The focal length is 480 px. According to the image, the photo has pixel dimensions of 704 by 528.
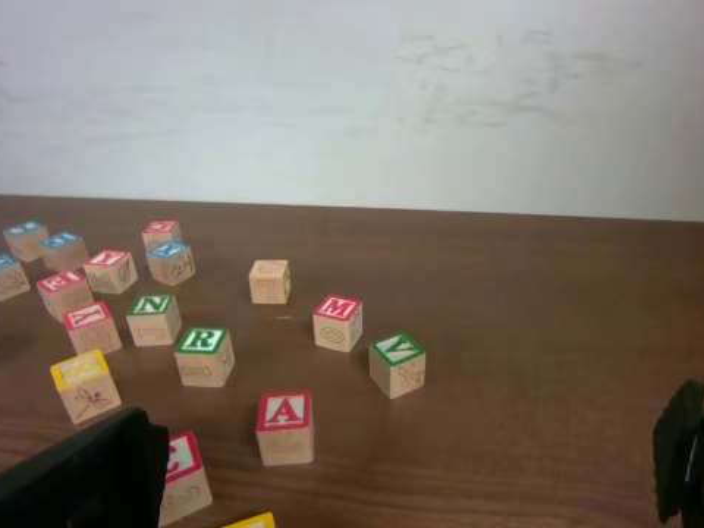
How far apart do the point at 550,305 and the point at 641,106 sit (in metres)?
0.28

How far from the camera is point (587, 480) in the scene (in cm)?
26.9

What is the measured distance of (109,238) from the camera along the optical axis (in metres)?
0.57

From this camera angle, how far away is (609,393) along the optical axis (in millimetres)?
327

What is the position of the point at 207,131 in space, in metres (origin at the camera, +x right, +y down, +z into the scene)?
(-0.180, -0.167, 0.611)

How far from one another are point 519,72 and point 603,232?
213 mm

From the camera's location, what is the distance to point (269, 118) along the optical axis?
590 millimetres

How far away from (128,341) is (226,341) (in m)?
0.10

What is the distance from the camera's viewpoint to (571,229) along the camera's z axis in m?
0.56

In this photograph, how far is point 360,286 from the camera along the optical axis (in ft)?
1.51

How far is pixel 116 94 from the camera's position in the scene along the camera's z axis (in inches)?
23.83

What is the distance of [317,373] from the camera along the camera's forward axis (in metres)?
0.36

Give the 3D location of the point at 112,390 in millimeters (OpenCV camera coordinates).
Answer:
(-161, 86, 331)

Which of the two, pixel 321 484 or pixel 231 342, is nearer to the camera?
pixel 321 484

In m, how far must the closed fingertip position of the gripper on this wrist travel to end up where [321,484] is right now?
0.21

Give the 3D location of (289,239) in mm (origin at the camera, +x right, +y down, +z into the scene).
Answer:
(-70, -28, 555)

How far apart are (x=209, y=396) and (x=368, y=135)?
36.6cm

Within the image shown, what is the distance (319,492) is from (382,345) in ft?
0.34

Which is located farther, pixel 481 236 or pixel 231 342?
pixel 481 236

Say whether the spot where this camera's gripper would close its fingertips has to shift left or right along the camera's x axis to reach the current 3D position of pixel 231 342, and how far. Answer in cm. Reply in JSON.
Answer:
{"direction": "left", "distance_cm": 9.6}

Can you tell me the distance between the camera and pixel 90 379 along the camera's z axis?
320 millimetres

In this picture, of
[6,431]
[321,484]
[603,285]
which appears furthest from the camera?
[603,285]

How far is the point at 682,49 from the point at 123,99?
0.65 metres

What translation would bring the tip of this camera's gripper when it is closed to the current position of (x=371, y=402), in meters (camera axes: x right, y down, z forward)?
(0.008, 0.062, 0.236)

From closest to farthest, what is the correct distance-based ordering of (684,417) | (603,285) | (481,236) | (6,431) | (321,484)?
(684,417) < (321,484) < (6,431) < (603,285) < (481,236)

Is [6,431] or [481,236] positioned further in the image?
[481,236]

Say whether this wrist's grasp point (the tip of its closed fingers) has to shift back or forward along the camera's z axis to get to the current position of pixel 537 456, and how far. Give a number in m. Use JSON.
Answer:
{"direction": "forward", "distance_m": 0.190}
